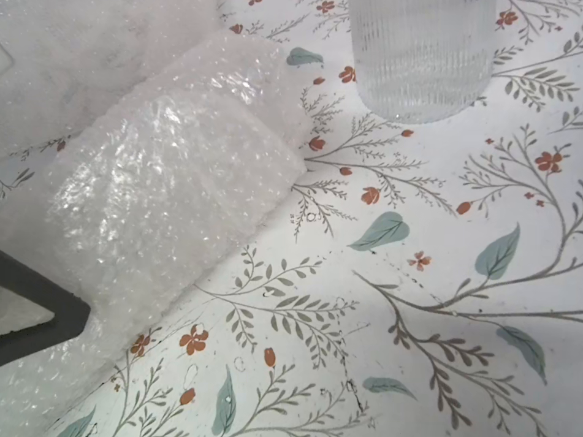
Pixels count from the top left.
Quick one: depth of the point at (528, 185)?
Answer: The picture puts the point at (528, 185) at a depth of 22.1 cm.
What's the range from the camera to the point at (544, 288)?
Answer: The point at (544, 288) appears at a camera distance of 19.3 cm.
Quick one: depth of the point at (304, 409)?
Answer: Measured from the camera, the point at (304, 409) is 19.8 cm away.
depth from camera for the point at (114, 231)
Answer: The estimated depth of the point at (114, 231) from the camera is 21.2 cm.
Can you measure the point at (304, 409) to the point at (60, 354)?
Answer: The straight-line distance between the point at (304, 409) and the point at (60, 354) is 13.1 cm.
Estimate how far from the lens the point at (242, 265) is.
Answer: The point at (242, 265) sits 25.1 cm from the camera.
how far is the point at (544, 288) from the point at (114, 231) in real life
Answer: The estimated distance from the point at (544, 288) to the point at (114, 231) is 21.4 cm.
